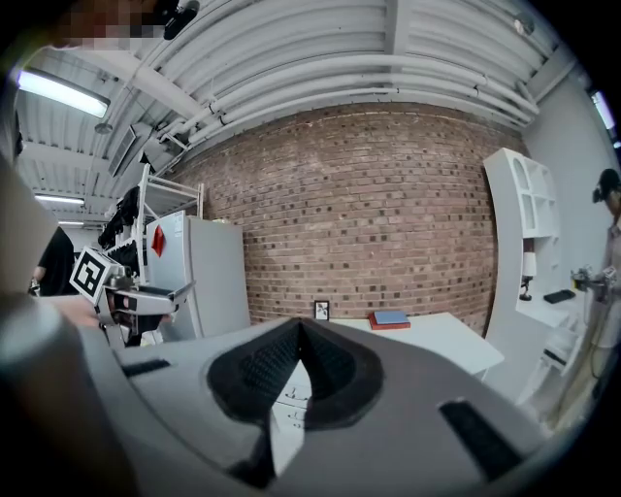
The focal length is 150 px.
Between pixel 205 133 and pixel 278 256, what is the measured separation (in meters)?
1.38

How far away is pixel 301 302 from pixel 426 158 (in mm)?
1476

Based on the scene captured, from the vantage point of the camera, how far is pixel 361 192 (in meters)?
0.96

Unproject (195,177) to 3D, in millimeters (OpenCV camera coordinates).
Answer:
(-1236, -799, 1341)

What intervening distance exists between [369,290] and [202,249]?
1102 millimetres

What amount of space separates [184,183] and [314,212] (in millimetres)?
1637

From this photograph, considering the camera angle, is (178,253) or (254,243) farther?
(254,243)

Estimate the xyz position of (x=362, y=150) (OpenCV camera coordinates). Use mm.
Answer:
(432, -723, 938)

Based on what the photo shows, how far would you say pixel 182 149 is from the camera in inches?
46.18

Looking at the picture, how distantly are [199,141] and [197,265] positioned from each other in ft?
4.36

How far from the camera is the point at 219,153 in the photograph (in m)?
1.25

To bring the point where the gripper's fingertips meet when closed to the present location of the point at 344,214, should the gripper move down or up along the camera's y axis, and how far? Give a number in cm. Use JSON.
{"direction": "up", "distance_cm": 28.9}

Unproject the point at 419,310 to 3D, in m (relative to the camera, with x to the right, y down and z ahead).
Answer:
(0.843, 0.459, 0.865)

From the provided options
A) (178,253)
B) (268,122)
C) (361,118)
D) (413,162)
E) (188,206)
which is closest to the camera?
(178,253)

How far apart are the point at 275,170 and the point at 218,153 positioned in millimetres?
760

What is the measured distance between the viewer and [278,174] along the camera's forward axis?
3.612 ft

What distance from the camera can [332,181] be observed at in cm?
100.4

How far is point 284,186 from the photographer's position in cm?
109.3

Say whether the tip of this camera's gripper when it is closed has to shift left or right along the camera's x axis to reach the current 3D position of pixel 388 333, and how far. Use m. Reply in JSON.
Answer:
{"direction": "right", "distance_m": 0.516}

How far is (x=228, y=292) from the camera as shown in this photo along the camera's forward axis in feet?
3.06

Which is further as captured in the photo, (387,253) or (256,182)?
(256,182)

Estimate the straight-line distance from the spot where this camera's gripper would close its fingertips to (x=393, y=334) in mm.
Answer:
935

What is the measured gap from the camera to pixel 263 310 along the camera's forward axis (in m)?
1.18

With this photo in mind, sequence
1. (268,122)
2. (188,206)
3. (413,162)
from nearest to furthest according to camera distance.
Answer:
(413,162) → (268,122) → (188,206)

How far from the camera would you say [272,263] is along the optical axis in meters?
1.14

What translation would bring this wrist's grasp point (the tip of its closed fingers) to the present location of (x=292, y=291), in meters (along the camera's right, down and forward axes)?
(-0.087, 0.290, 1.002)
